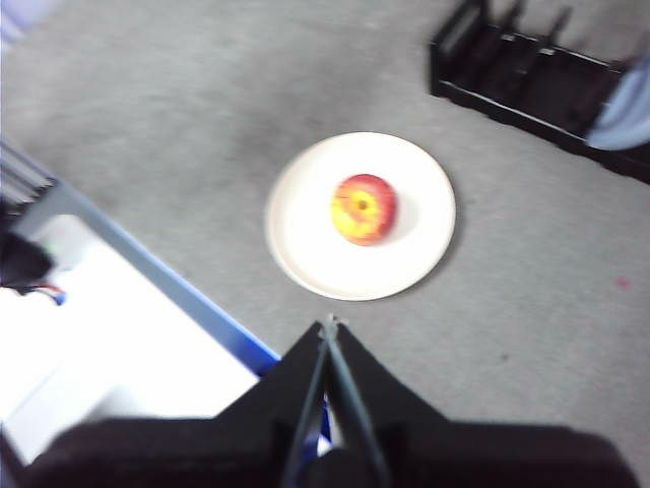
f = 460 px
> How much jaw opening does the apple at [364, 202] require? Roughly is fine. Tell me briefly.
The apple at [364, 202] measures 68 mm across.
> What's the plate at [337, 268]'s width? Roughly is fine. Tell me briefly.
To fit around the plate at [337, 268], the fingers should spread 204 mm.
